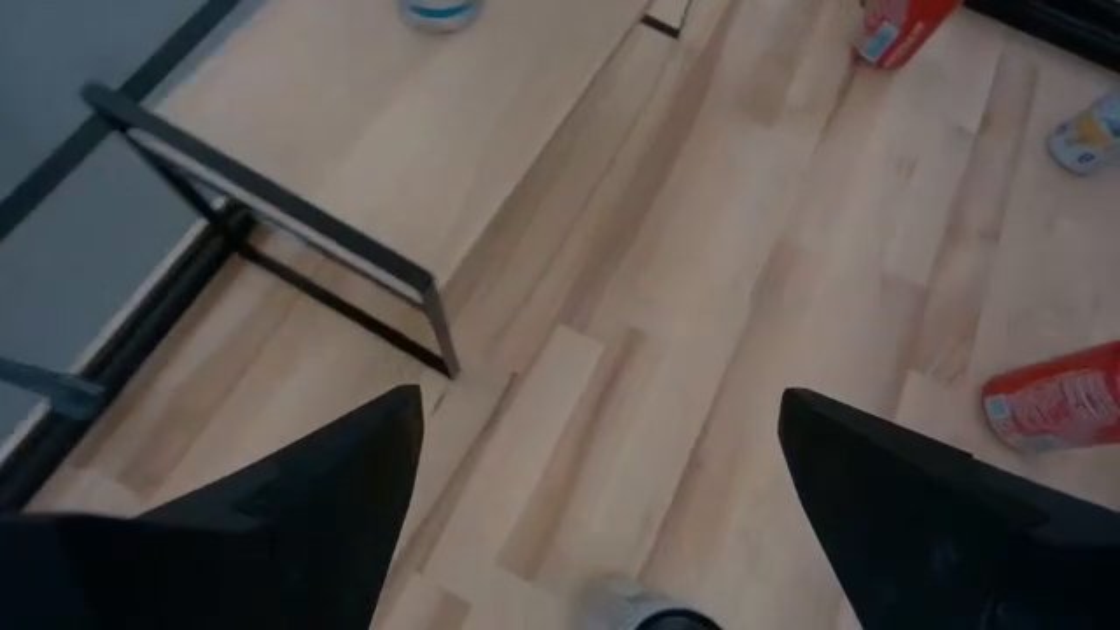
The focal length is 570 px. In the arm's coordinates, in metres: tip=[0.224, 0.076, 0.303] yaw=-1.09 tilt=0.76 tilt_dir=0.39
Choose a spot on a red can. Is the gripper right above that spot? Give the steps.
Red can: at (1052, 408)
Going straight down, the gripper lands at: (542, 527)
Offset right in the picture ≈ 0.353 m
Offset up in the picture ≈ 0.075 m
Picture right, in the arm's axes = (cos(yaw), sin(yaw)) = (cos(-1.09), sin(-1.09)) = (0.462, -0.887)
Picture up, in the arm's axes = (-sin(yaw), cos(yaw)) = (0.887, 0.462)
Move = offset right · picture right + offset up · picture up = 0.353 · (0.462, -0.887) + 0.075 · (0.887, 0.462) = (0.230, -0.278) m
New position = tip + move = (0.224, 0.076) + (0.230, -0.278) = (0.454, -0.202) m
Distance to move = √(0.230² + (-0.278)²) = 0.361 m
Lined up (within 0.02 m)? 0.361 ≥ 0.02, so no
